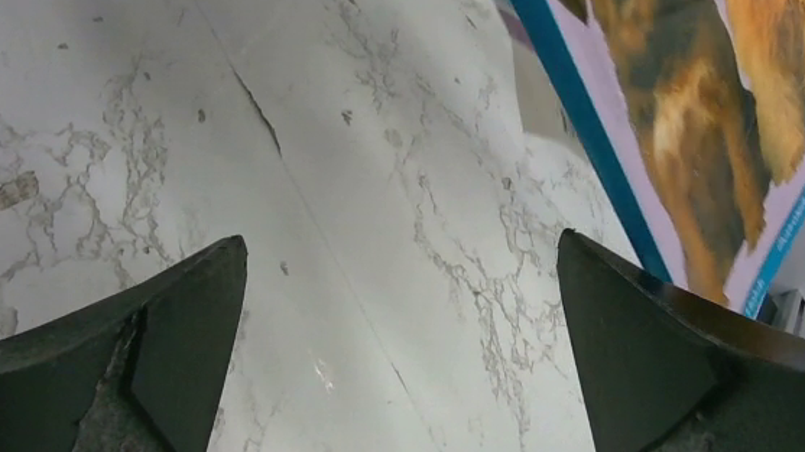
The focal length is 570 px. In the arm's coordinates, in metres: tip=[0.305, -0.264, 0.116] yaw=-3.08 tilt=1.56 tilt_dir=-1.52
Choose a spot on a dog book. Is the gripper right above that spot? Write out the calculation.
Dog book: at (690, 44)
Where the gripper would land: (401, 250)
Gap right in the picture ~ 0.013 m
Gap up in the picture ~ 0.012 m
Picture right, in the arm's axes = (cos(yaw), sin(yaw)) = (cos(-3.08), sin(-3.08)) = (-0.998, -0.062)
Picture up, in the arm's axes = (-sin(yaw), cos(yaw)) = (0.062, -0.998)
Move = gap right * picture right + gap up * picture up = 0.013 * (-0.998, -0.062) + 0.012 * (0.062, -0.998) = (-0.012, -0.013) m
Goal = tip + move = (0.305, -0.264) + (-0.012, -0.013) = (0.293, -0.277) m
Distance to move = sqrt((-0.012)**2 + (-0.013)**2) = 0.018 m
Lined up (within 0.02 m)? 0.018 < 0.02, so yes
